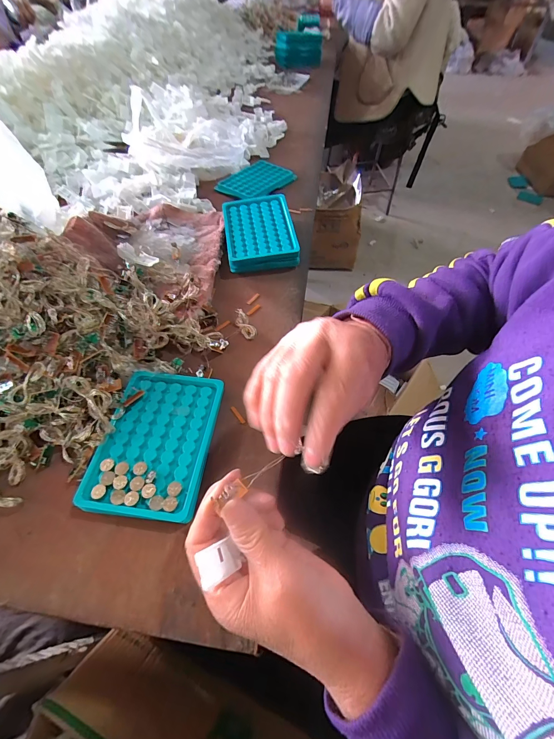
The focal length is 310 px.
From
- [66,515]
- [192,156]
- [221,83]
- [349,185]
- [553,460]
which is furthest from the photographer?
[349,185]

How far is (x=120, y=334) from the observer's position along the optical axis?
1.068 ft

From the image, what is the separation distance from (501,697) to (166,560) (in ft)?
0.707

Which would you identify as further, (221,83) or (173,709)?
(221,83)

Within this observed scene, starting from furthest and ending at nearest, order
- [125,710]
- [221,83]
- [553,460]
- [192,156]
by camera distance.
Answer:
[221,83] > [192,156] > [125,710] > [553,460]

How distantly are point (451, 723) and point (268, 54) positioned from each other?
4.778 feet

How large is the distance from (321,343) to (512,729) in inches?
7.70

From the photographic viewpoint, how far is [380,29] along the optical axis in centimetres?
110.2

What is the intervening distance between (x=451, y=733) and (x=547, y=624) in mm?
100

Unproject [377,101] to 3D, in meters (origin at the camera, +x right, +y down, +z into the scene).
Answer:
(0.425, -1.129, 1.318)

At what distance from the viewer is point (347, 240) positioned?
1.396 meters

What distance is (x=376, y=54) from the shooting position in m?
1.188

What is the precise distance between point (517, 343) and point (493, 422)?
2.39 inches

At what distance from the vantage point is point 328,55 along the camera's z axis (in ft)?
3.315

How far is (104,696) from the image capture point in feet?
1.250

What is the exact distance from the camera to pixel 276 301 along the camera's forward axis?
15.99 inches

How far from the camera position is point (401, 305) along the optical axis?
0.267 meters

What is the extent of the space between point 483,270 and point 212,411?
0.990 ft

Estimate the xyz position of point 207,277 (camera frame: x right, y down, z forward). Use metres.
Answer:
(-0.092, -0.120, 0.411)

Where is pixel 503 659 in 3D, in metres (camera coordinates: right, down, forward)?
(0.108, 0.138, 0.149)

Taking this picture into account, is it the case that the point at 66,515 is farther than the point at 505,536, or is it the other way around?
the point at 66,515

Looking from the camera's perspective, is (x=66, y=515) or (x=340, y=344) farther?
(x=66, y=515)

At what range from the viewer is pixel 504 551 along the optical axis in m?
0.162
